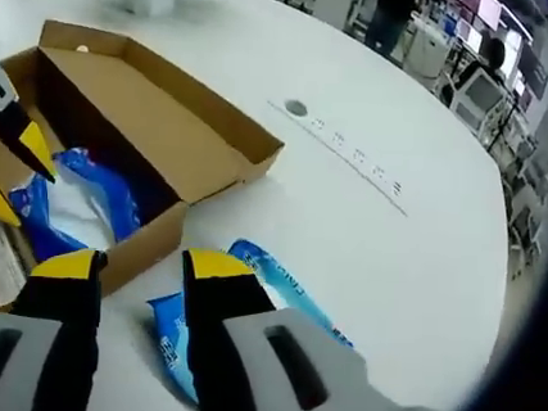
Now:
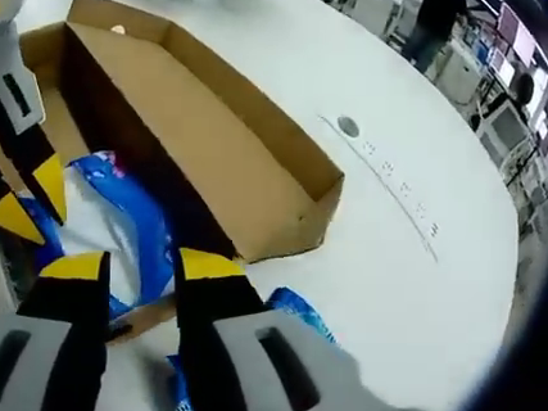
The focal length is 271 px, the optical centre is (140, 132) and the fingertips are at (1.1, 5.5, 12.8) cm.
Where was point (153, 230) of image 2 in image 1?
[123, 200]
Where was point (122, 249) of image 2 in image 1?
[99, 217]
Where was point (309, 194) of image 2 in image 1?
[250, 160]
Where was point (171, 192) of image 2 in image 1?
[133, 169]
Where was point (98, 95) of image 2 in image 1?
[69, 103]
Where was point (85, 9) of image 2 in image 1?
[53, 34]
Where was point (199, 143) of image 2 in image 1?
[152, 131]
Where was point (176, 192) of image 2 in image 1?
[137, 167]
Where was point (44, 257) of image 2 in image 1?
[35, 233]
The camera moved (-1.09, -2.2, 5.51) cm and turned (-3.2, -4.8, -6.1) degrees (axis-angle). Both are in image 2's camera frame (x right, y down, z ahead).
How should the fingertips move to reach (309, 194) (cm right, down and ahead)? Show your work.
In image 1: (250, 160)
Lens distortion: too large to triangulate
Depth: about 21.9 cm
Right of the camera: about 16.3 cm
Down from the camera: about 6.0 cm
Offset = (right, down, depth) - fingertips = (16.3, 6.0, 21.9) - (1.1, 5.5, 12.8) = (15.2, 0.5, 9.1) cm
Would closing now pinch that exact spot? no
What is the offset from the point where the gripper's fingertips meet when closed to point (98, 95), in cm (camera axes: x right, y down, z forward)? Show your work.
In image 1: (69, 103)
Lens distortion: too large to triangulate
Depth: about 24.1 cm
Right of the camera: about -3.9 cm
Down from the camera: about -3.3 cm
Offset = (right, down, depth) - fingertips = (-3.9, -3.3, 24.1) - (1.1, 5.5, 12.8) = (-5.0, -8.8, 11.3) cm
Would closing now pinch that exact spot? no
